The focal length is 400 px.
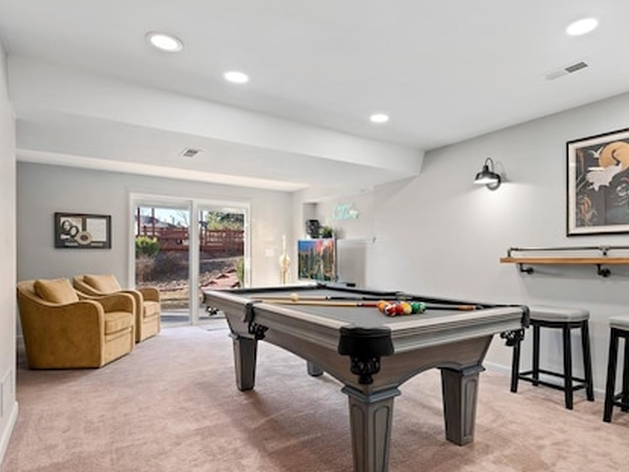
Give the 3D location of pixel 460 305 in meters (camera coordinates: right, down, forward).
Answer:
(0.99, 0.47, 2.59)

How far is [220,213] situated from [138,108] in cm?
426

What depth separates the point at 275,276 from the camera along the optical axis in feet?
25.8

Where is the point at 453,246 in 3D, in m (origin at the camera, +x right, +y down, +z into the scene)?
(1.58, 0.13, 4.37)

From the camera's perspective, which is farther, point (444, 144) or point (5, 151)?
point (444, 144)

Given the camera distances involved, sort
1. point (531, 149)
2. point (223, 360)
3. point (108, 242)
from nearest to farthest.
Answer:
point (531, 149) → point (223, 360) → point (108, 242)

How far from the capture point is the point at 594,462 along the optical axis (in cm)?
202

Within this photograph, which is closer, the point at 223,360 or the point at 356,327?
the point at 356,327

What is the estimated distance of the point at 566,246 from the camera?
330 cm

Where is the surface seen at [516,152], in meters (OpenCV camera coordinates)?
(1.99, -0.81, 3.79)

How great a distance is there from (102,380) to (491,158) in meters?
4.34

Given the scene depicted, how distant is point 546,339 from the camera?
3448 millimetres

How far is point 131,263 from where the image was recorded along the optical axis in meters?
6.63

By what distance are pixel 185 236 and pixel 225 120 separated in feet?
12.9

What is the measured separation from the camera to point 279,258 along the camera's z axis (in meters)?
7.87

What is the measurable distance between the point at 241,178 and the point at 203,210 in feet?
3.06

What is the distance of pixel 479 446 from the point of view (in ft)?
7.46

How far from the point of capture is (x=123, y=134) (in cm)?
351

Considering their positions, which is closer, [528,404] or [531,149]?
[528,404]

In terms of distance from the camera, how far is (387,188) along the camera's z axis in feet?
17.6

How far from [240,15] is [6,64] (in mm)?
1662

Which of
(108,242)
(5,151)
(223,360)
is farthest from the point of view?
(108,242)

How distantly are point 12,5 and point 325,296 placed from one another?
8.79ft
